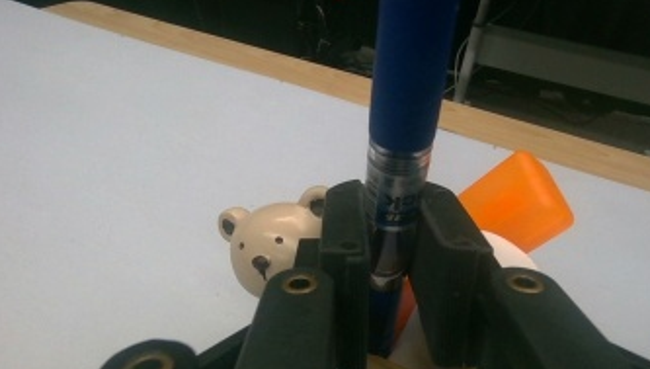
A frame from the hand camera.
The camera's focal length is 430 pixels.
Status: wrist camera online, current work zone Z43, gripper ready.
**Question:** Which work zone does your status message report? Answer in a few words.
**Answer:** Z43

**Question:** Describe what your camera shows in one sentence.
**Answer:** A dark gripper holds a blue pen-like object upright over a pale table, with a beige bear figure and an orange object behind it.

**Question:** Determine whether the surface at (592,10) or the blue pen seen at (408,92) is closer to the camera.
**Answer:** blue pen seen at (408,92)

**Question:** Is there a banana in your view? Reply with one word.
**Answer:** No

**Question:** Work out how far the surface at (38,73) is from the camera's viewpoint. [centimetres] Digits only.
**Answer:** 38

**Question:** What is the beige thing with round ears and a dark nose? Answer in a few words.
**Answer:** A toy bear's head

